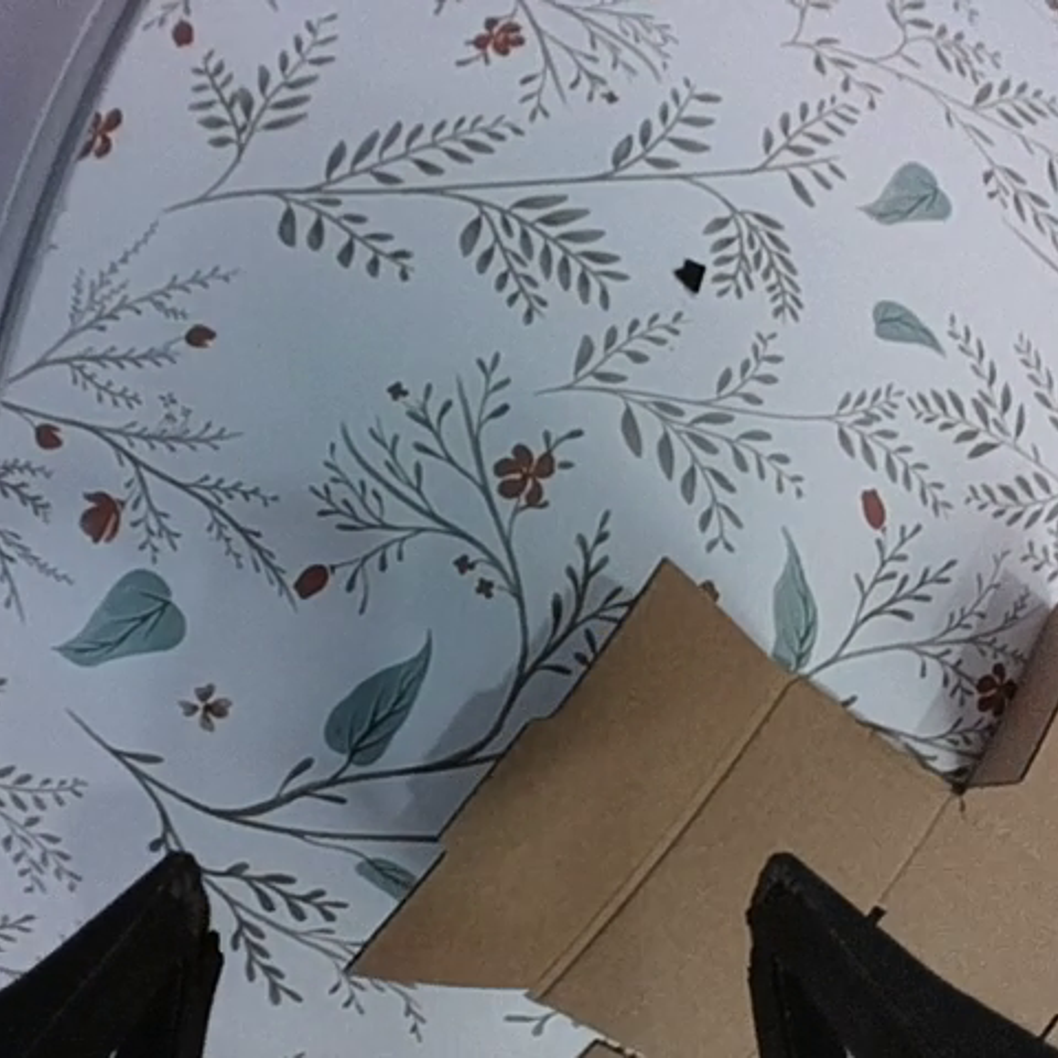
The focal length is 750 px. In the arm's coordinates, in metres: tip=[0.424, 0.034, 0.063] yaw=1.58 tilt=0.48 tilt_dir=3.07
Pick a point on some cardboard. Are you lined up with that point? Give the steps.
Cardboard: at (589, 882)
Going straight down, the gripper lands at: (474, 833)
Gap right in the image ≈ 0.026 m
Gap up in the image ≈ -0.023 m
Image right, in the arm's axes = (cos(yaw), sin(yaw)) = (cos(1.58), sin(1.58)) = (-0.009, 1.000)
Image up, in the arm's axes = (-sin(yaw), cos(yaw)) = (-1.000, -0.009)
Move = gap right * image right + gap up * image up = 0.026 * (-0.009, 1.000) + (-0.023) * (-1.000, -0.009) = (0.023, 0.026) m
Target = tip + move = (0.424, 0.034) + (0.023, 0.026) = (0.447, 0.060) m
Distance to move = sqrt(0.023^2 + 0.026^2) = 0.035 m
Lined up (within 0.02 m)? 0.035 >= 0.02, so no
